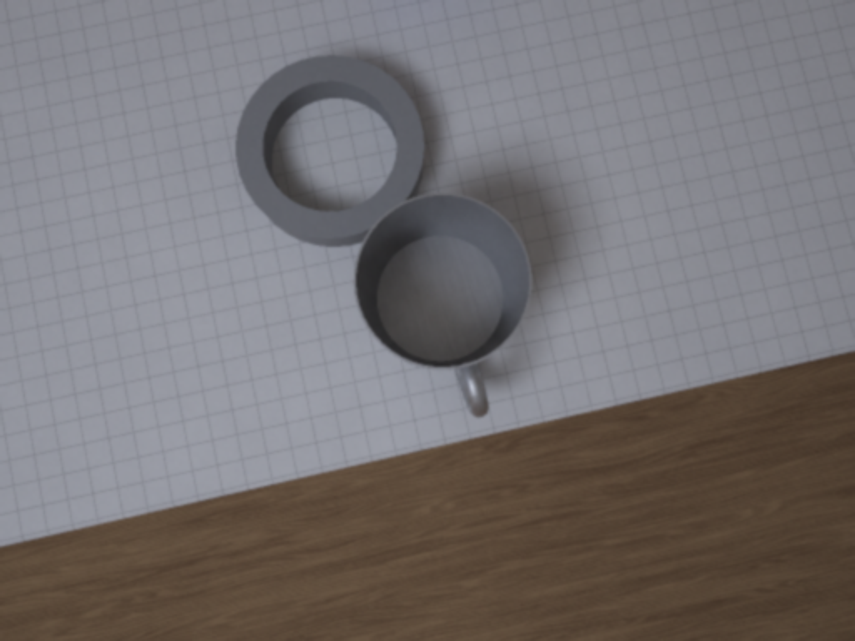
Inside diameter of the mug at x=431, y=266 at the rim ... 8.4 centimetres
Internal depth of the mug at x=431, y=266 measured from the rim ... 6.9 centimetres
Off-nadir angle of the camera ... 5 degrees
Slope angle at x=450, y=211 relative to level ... 87 degrees
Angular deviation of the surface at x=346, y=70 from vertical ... 90 degrees
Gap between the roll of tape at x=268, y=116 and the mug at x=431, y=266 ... 1.1 centimetres
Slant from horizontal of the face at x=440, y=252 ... 0 degrees
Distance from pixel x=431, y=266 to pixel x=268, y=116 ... 12.6 centimetres
